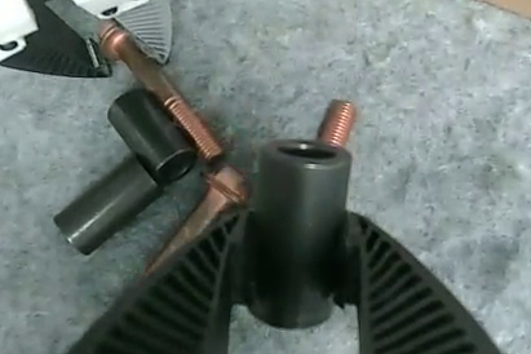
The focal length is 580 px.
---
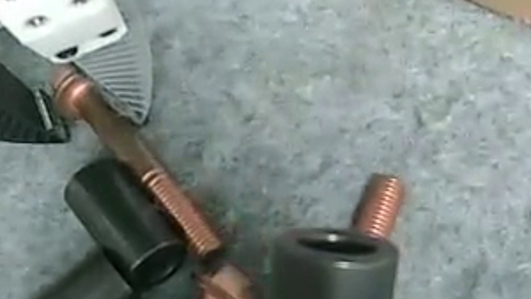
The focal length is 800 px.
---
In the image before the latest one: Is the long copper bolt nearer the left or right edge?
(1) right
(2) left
2
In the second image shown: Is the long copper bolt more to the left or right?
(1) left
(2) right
1
